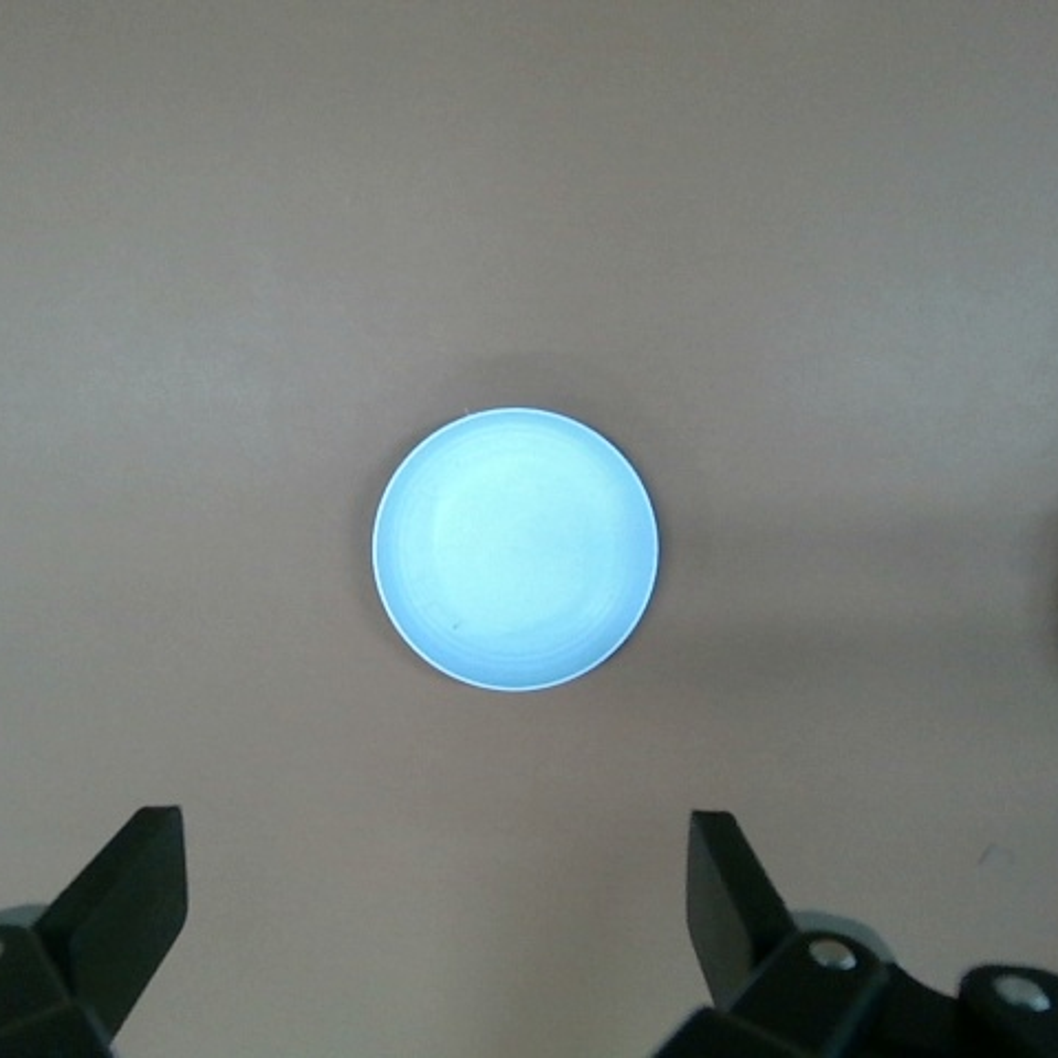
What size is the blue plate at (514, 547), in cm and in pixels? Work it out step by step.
Physical size ≈ 20.0 cm
Edges: (371, 549), (657, 549)
Size in the image = 657 - 371 = 286 px
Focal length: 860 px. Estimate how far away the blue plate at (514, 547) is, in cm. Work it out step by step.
Distance from the camera = focal length · physical size / size in the image = 860 · 20.0 / 286 = 60.1 cm
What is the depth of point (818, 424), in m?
0.612
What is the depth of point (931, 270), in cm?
60.1
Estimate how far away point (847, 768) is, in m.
0.636
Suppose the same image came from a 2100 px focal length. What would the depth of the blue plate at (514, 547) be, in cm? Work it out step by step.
Distance from the camera = focal length · physical size / size in the image = 2100 · 20.0 / 286 = 146.9 cm
